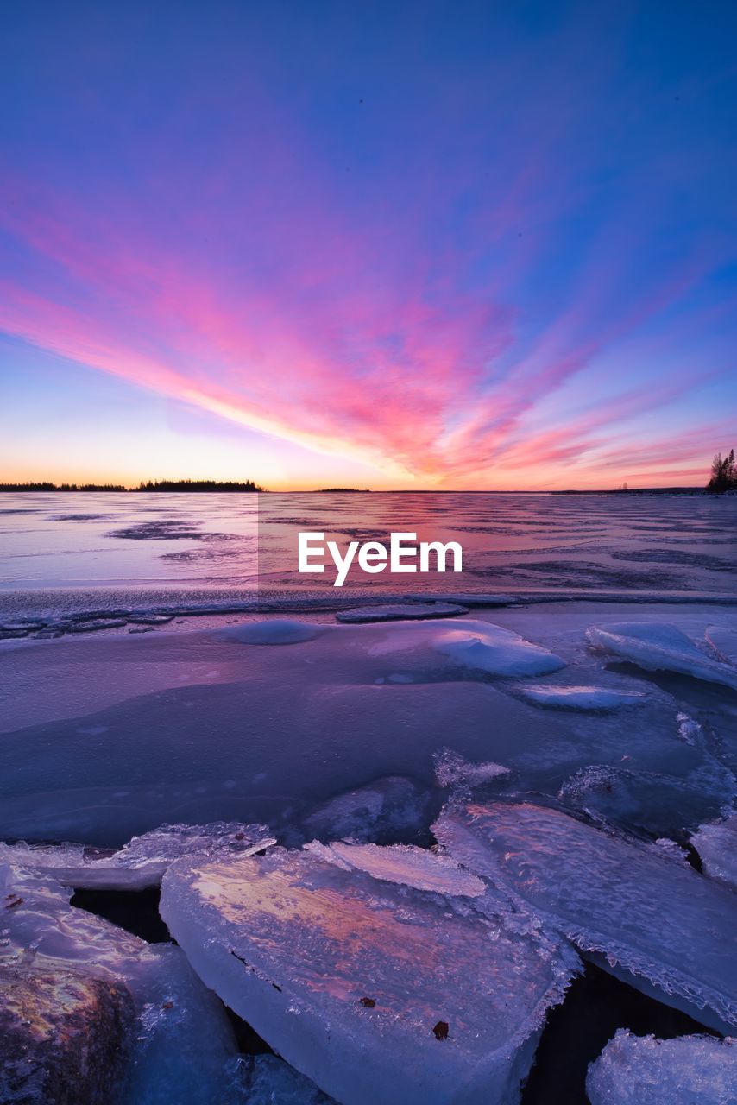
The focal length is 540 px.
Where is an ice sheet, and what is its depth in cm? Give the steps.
Pixel: (580, 697)
Opposite edges: (519, 691), (643, 701)
Size in the image = √((643 − 519)² + (701 − 691)²) = 124 px
Physical size ≈ 40.0 cm
Distance = focal length × physical size / size in the image = 540 × 40.0 / 124 = 174.2 cm
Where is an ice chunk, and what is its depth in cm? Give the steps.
Pixel: (402, 867)
Opposite edges: (307, 844), (484, 887)
Size in the image = √((484 − 307)² + (887 − 844)²) = 182 px
Physical size ≈ 36.8 cm
Distance = focal length × physical size / size in the image = 540 × 36.8 / 182 = 109.2 cm
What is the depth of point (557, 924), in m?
0.986
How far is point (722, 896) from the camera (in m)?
1.028
